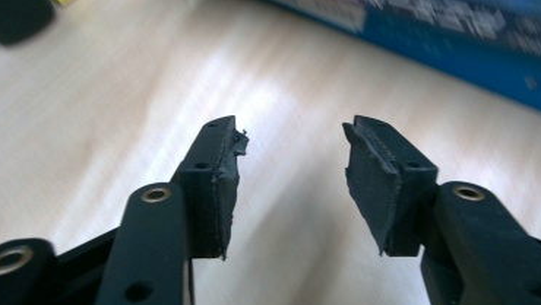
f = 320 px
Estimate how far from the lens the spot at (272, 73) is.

15.4 centimeters

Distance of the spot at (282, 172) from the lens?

12.9 centimeters

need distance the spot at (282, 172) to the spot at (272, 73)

5.3 centimeters

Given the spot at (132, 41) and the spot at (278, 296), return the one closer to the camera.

The spot at (278, 296)

